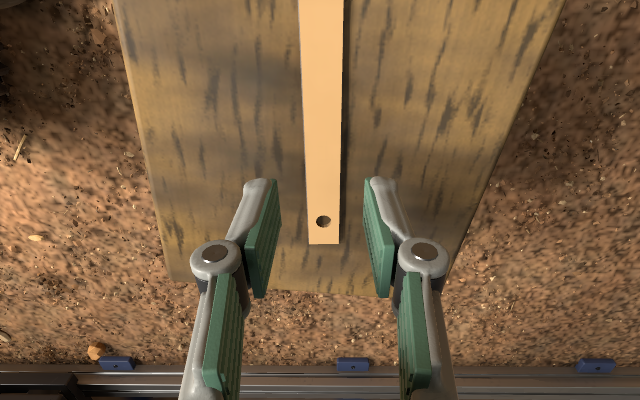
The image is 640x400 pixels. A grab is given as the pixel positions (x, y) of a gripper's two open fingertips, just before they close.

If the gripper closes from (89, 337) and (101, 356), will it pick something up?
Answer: Yes

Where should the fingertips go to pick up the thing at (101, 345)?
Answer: [[87, 347], [110, 347]]

